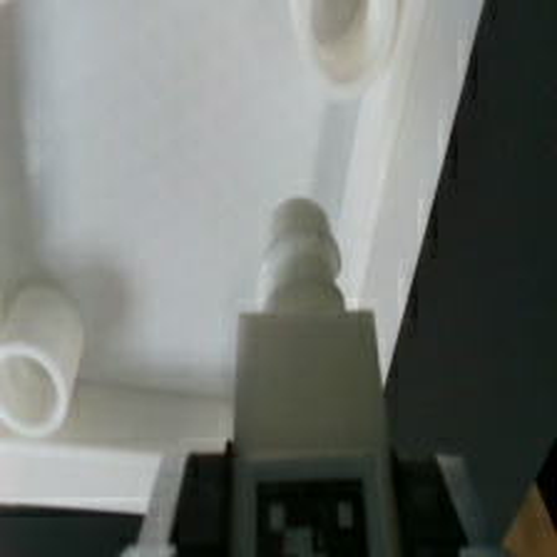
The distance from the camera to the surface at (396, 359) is 22 centimeters.
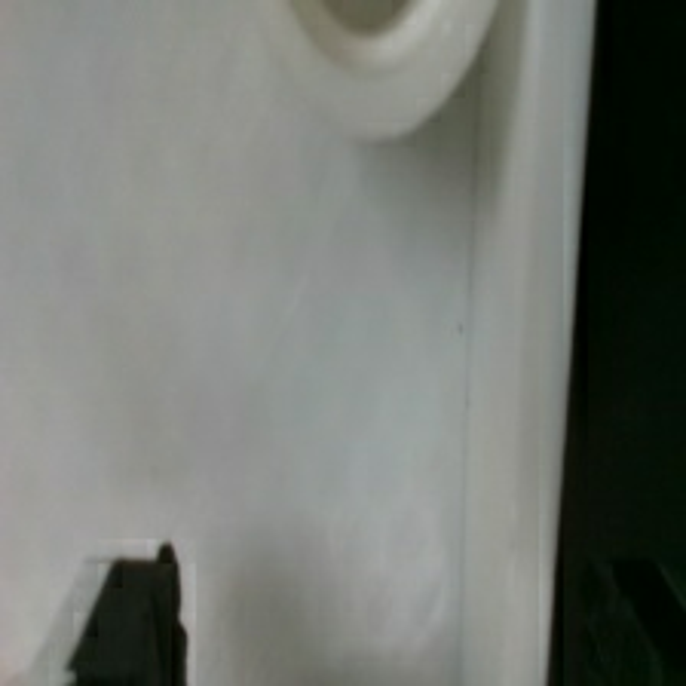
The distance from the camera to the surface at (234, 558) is 11 centimeters.
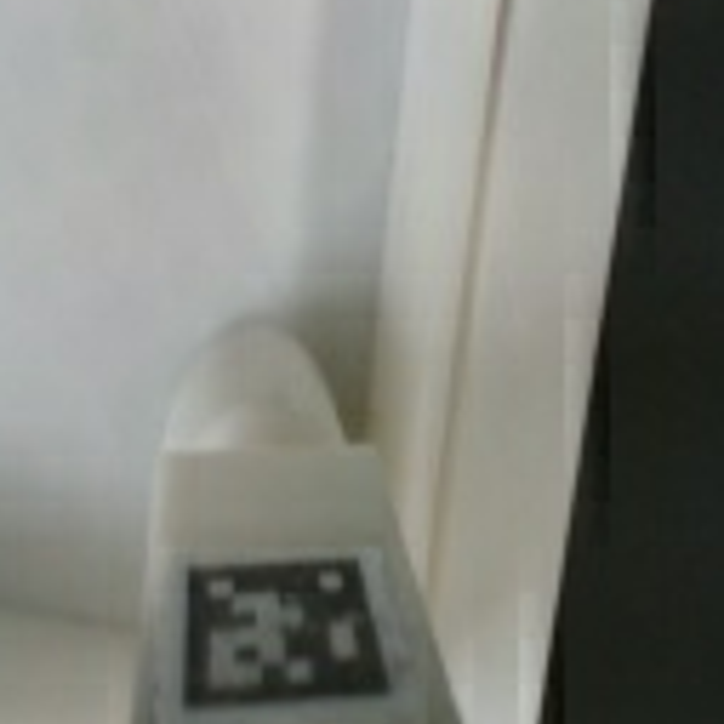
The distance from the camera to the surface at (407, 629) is 9 centimeters.
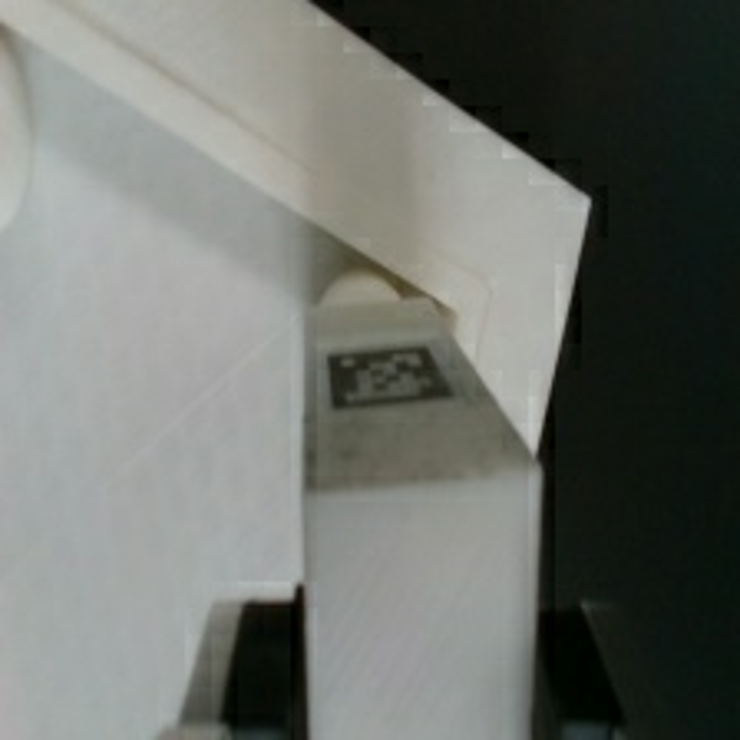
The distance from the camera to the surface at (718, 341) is 17 centimeters.
